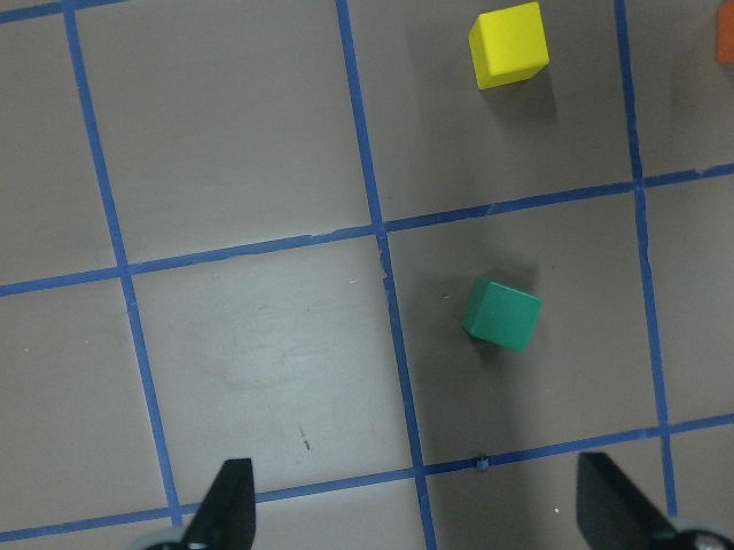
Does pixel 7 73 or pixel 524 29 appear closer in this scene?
pixel 524 29

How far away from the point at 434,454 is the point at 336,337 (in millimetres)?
148

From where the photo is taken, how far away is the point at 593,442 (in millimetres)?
512

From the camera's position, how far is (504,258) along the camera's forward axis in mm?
493

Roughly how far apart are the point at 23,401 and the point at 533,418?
1.589ft

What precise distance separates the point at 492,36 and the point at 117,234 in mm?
367

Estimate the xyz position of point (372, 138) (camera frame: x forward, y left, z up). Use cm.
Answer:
(47.9, -0.2, 12.5)

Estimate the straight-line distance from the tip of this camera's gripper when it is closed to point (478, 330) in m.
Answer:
0.298

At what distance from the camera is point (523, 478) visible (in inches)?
20.29

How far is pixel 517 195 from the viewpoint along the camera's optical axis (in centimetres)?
48.7

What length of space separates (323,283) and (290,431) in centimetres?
14.6

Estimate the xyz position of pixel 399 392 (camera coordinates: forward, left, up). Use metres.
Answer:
(0.504, -0.028, -0.109)

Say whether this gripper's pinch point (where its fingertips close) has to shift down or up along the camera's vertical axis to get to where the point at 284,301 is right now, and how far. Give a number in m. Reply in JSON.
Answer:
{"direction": "up", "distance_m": 0.034}

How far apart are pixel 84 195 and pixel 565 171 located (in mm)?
438

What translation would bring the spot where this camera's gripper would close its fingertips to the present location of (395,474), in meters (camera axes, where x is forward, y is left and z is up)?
(0.352, -0.012, -0.133)

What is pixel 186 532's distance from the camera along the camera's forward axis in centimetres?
11.2

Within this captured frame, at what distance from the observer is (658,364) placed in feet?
1.659

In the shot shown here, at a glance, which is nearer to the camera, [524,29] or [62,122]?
[524,29]

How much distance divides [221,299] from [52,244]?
0.162 meters

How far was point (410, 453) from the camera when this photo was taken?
51.1 centimetres

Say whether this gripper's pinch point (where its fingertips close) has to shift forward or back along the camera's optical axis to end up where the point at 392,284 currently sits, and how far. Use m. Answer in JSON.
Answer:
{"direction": "forward", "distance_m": 0.333}

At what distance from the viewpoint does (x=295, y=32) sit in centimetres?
46.9

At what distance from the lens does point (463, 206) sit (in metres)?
0.487

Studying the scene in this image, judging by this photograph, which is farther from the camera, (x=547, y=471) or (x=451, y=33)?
(x=547, y=471)

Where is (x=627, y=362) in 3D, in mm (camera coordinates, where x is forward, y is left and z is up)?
(505, -245, -81)
